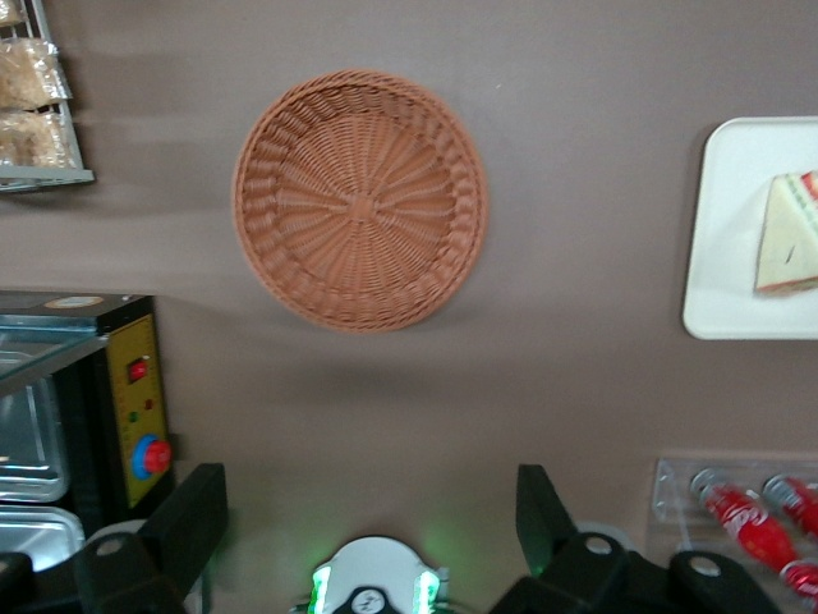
(1) Set the gripper width for the basket: how wide is it?
Solution: about 28.7 cm
(2) distance from camera to the basket?
Solution: about 60.2 cm
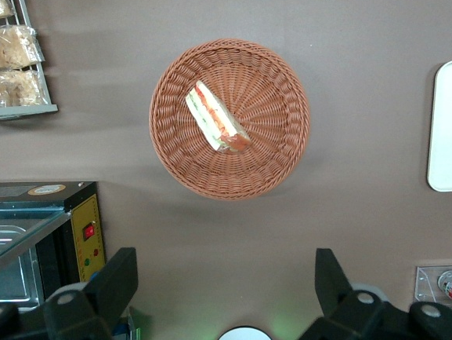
(3) Set the gripper width for the reddish-brown wicker basket: how wide is it?
Solution: about 28.9 cm
(4) distance from camera to the sandwich?
Solution: about 48.8 cm
